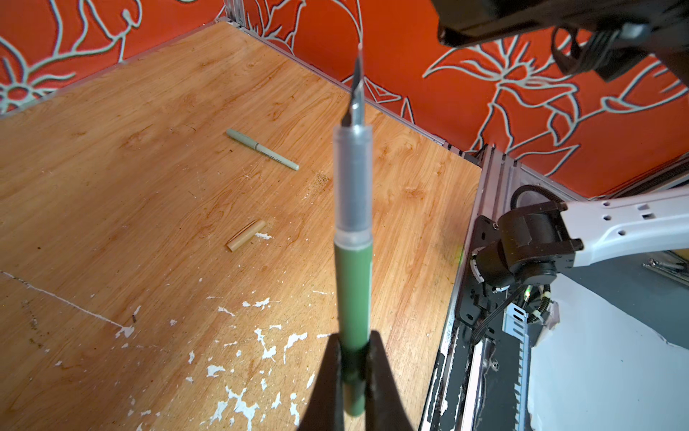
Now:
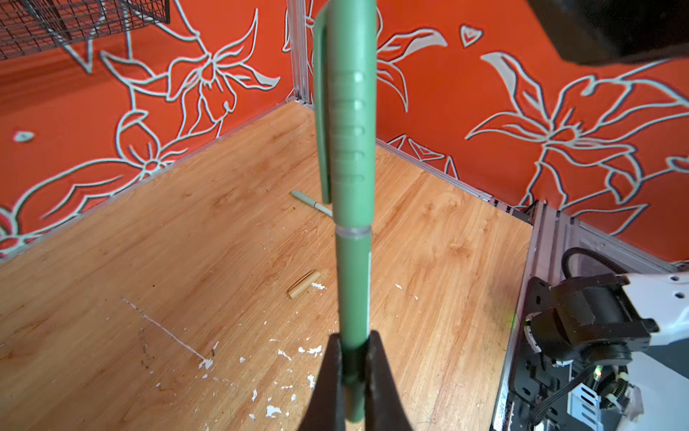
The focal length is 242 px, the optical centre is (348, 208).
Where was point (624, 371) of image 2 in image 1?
[548, 290]
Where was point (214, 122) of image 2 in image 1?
[112, 38]
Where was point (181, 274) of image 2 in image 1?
[80, 232]
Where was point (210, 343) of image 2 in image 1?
[129, 309]
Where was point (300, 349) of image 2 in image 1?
[245, 303]
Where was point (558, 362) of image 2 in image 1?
[497, 289]
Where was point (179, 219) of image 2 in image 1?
[70, 164]
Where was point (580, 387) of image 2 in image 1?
[513, 307]
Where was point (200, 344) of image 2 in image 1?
[115, 311]
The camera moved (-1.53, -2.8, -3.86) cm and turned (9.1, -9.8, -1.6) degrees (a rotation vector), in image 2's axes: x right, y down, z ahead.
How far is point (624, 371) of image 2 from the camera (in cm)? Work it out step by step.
In image 1: (548, 290)
Lens distortion: small, but non-square pixels can throw off triangulation
Depth ≈ 35.6 cm
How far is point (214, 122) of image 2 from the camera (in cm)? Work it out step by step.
In image 1: (112, 38)
Lens distortion: small, but non-square pixels can throw off triangulation
Depth ≈ 60.7 cm
